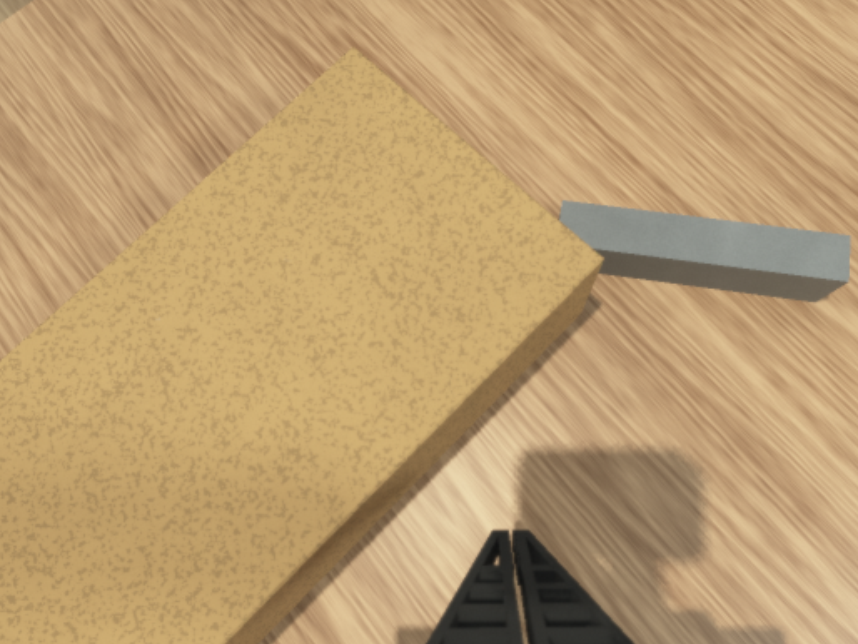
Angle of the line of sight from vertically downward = 18 degrees
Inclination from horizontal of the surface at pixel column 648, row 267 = 90 degrees
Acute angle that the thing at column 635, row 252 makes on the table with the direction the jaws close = 10 degrees
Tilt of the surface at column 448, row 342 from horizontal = 0 degrees
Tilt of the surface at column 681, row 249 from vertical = 90 degrees
